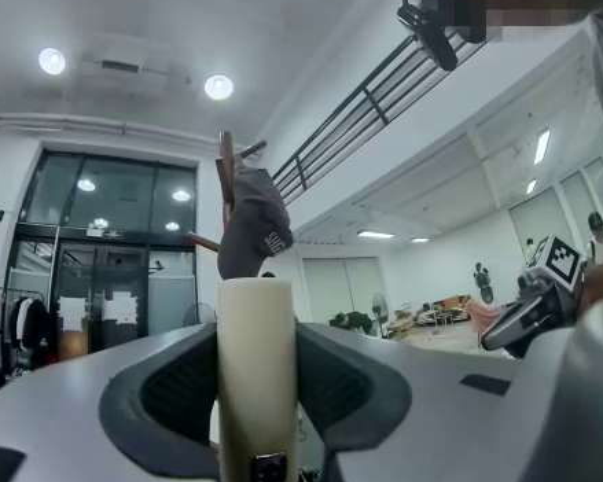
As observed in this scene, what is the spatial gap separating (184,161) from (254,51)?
2638 mm

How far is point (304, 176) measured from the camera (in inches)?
127.12

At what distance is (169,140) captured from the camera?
3.380 meters

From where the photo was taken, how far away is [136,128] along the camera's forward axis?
2771mm

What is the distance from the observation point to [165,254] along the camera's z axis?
3234mm

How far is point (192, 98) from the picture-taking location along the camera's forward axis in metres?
3.325

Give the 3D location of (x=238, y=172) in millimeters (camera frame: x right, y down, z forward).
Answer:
(-118, -132, 371)

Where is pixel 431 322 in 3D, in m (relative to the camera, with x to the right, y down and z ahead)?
(3.795, 2.319, 5.615)

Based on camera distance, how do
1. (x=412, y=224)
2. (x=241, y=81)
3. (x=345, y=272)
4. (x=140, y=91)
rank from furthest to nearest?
(x=345, y=272), (x=412, y=224), (x=241, y=81), (x=140, y=91)

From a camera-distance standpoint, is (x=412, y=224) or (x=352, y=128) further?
(x=412, y=224)

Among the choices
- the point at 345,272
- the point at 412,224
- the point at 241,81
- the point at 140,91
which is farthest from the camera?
the point at 345,272

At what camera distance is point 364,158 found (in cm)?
226.1

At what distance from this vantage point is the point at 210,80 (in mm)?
2677

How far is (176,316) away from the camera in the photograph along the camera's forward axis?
3.071 meters

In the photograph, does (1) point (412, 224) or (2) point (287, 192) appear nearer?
(2) point (287, 192)

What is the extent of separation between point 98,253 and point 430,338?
7.033m

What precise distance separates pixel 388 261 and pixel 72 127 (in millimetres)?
9390

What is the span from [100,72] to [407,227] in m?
7.012

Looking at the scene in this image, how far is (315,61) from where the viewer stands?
3045mm

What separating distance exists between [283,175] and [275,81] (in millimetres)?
1975

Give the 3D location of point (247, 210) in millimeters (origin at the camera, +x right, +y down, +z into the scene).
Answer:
(-87, -49, 328)

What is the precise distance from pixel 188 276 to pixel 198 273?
23.0 cm
